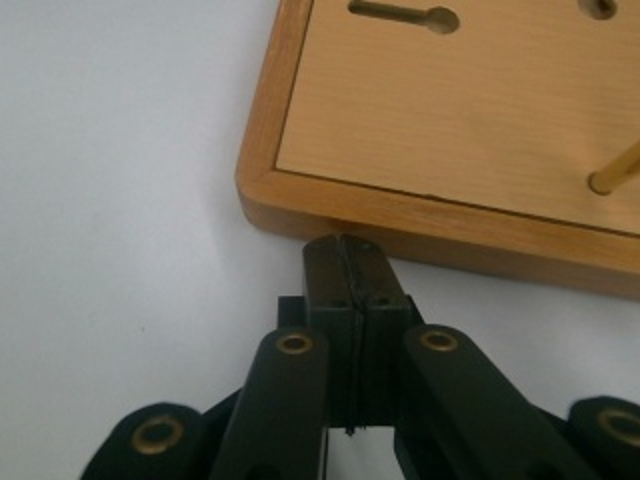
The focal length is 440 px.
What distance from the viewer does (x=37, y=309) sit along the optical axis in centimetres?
10.8

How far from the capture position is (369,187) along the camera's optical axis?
0.103 m

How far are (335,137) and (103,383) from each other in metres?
0.083

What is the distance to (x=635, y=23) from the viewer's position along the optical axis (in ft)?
0.402

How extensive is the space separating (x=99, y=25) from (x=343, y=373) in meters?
0.134

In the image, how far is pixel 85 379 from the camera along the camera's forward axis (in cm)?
10.4

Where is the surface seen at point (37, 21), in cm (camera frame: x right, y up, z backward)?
(-9.1, 7.1, -13.5)

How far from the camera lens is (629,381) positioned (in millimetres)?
113

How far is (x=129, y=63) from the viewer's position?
13.2 centimetres

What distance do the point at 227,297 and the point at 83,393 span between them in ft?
0.136

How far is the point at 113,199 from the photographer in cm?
11.9

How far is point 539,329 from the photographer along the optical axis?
0.380 ft

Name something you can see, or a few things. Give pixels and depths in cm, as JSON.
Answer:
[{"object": "board", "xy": [499, 129], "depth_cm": 11.0}]

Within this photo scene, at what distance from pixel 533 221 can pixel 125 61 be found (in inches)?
4.93

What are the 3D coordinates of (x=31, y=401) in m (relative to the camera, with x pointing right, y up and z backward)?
(-0.070, -0.039, -0.102)
